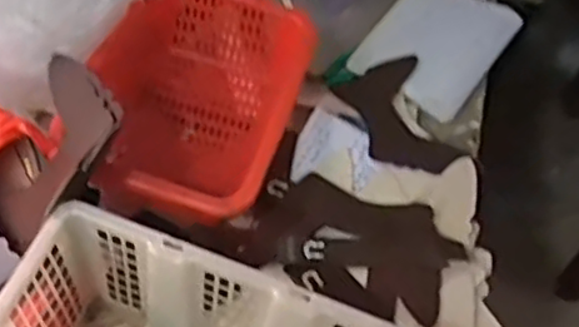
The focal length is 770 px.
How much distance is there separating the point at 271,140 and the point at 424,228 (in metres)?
0.19

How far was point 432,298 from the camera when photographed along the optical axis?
2.713 ft

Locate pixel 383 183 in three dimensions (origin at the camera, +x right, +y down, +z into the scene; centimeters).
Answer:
(10.6, 2.4, 90.4)

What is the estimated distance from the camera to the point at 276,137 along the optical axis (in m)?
0.87

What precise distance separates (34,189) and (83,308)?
0.14 m

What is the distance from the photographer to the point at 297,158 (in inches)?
36.03

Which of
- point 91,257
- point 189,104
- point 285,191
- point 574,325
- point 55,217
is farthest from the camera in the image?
point 574,325

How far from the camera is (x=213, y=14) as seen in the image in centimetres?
98.4

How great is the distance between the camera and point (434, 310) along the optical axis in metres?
0.82

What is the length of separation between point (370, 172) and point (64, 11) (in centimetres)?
39.4

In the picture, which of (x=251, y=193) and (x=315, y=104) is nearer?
(x=251, y=193)

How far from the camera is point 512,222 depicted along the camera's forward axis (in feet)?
5.45

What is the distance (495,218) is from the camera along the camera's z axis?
1656mm

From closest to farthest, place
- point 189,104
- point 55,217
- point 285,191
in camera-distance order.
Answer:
point 55,217 < point 285,191 < point 189,104

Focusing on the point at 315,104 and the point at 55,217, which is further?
the point at 315,104

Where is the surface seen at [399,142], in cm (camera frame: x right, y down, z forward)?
(13.0, -2.4, 95.4)

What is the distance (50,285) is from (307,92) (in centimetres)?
46.0

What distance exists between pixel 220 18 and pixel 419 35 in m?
0.33

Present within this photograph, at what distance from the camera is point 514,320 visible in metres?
1.66

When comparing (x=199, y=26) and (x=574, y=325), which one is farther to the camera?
(x=574, y=325)

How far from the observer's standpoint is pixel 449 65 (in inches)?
45.49

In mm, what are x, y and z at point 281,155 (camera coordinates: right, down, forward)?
(-10, -8, 885)

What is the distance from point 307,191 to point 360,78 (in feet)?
0.63
